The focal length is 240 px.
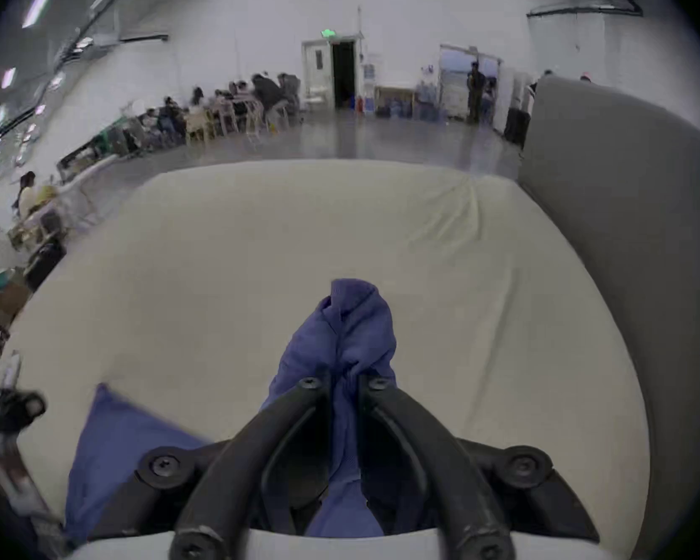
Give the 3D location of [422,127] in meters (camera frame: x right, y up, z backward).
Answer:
(1.698, 3.449, -4.555)

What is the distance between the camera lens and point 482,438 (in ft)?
0.835

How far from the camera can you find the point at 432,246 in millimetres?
545

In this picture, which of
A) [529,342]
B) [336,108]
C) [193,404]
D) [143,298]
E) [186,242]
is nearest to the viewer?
[193,404]

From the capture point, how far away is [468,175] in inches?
35.48

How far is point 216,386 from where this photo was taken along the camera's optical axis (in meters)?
0.313

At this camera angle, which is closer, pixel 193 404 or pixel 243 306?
pixel 193 404

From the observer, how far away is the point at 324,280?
0.472 metres

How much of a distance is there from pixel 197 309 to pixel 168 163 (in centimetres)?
497.1

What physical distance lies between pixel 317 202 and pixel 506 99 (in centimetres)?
628.7

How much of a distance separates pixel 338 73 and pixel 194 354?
23.355 ft

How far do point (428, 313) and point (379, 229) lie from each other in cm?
27.4

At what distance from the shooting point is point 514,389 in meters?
0.297

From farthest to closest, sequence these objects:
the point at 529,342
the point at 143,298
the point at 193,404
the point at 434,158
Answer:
the point at 434,158 → the point at 143,298 → the point at 529,342 → the point at 193,404

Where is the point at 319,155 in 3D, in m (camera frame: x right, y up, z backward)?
(-0.401, 1.660, -2.891)

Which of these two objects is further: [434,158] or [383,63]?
[383,63]

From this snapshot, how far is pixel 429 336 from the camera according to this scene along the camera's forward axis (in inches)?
14.88

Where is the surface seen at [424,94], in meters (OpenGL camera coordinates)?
(1.860, 4.475, -4.474)

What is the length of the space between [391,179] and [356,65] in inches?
239.76

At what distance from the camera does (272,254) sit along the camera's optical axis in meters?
0.533

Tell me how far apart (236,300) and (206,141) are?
5516mm

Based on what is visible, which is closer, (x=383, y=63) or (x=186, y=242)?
(x=186, y=242)

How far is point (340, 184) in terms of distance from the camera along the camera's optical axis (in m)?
0.807
